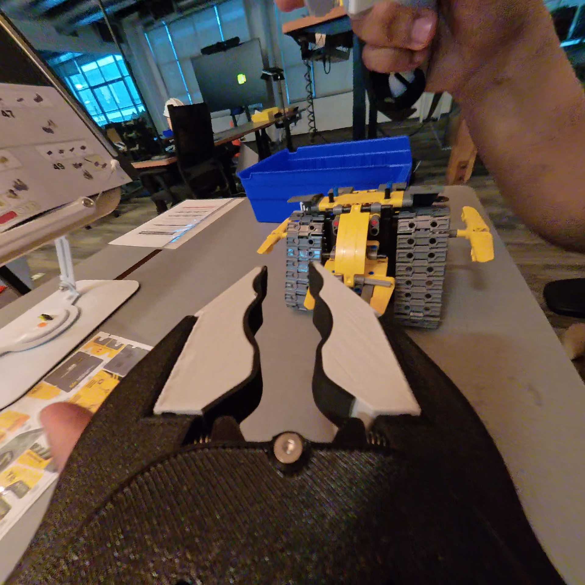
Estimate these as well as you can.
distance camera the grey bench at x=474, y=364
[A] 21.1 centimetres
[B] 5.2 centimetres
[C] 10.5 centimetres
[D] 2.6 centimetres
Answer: A
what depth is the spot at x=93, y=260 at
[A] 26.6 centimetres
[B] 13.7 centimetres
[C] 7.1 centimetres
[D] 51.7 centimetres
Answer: D
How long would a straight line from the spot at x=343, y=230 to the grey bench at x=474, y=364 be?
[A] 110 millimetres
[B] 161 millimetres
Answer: B
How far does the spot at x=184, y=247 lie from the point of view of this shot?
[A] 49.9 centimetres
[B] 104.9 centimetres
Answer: A
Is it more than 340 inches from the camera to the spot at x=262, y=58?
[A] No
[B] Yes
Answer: A
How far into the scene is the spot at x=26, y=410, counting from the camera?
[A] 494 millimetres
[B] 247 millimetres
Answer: B
